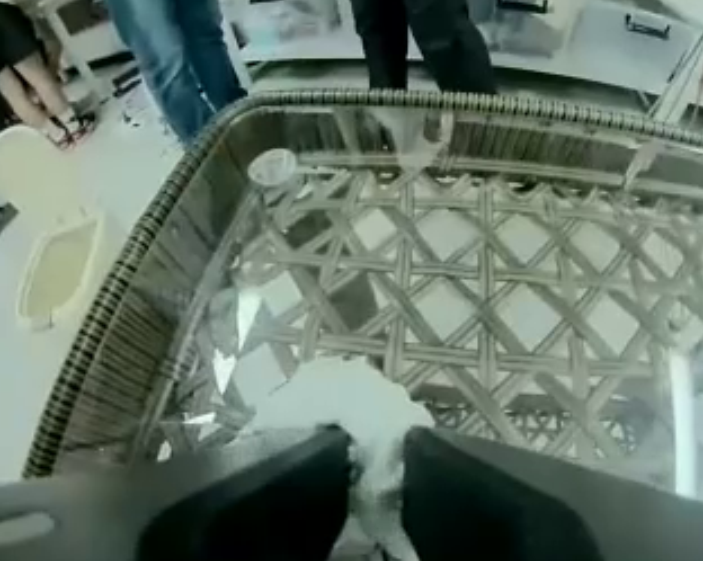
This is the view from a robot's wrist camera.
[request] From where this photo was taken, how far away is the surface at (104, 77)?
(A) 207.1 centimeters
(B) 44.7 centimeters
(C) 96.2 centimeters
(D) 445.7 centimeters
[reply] (A)
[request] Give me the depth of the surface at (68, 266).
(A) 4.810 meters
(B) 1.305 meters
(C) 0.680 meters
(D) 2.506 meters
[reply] (C)
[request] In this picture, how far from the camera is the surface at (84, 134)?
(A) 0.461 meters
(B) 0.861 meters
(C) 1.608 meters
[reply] (C)
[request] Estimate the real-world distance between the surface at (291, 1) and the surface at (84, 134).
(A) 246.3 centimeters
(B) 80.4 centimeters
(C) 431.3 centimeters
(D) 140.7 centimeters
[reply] (D)
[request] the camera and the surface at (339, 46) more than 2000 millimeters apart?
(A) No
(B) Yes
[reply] (A)
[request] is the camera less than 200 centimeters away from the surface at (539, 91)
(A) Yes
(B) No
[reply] (A)
